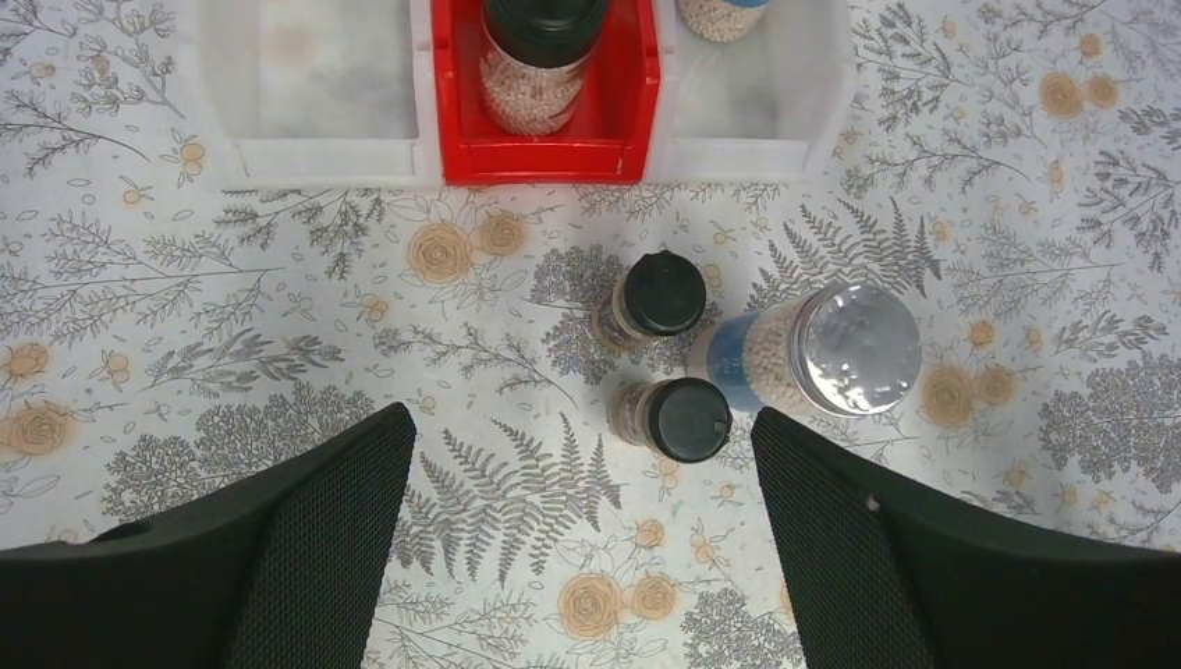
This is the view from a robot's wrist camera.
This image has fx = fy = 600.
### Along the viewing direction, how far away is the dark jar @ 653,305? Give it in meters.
About 0.286 m.

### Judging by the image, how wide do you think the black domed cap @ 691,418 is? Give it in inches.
Something like 1.6 in.

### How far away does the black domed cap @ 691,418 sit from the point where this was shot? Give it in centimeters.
About 28.3 cm from the camera.

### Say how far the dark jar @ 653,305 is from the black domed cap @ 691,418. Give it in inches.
2.2 in

